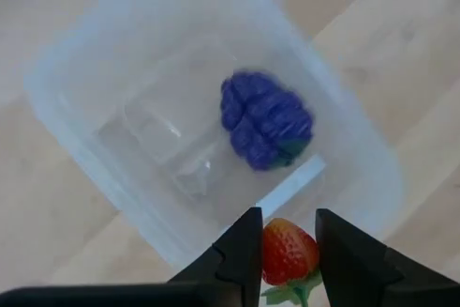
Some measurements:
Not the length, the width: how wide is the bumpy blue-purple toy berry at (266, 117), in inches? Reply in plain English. Looks like 1.7 inches.
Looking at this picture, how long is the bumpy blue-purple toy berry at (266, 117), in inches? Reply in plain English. close to 2.4 inches
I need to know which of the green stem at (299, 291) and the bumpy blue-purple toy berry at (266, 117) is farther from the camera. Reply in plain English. The bumpy blue-purple toy berry is the farther one.
